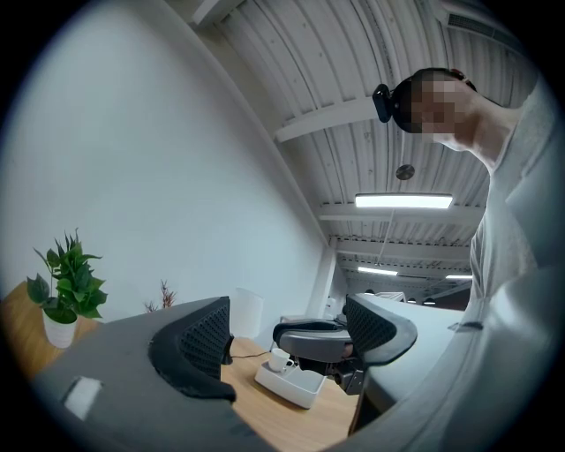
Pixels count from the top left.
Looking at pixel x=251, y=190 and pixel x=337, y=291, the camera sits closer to pixel x=251, y=190.
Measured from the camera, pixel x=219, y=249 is 1.11 m away.
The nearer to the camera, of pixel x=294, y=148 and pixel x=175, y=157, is pixel x=175, y=157.
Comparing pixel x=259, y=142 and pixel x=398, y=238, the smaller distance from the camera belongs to pixel x=259, y=142.
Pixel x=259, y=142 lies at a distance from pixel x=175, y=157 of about 1.02 m.
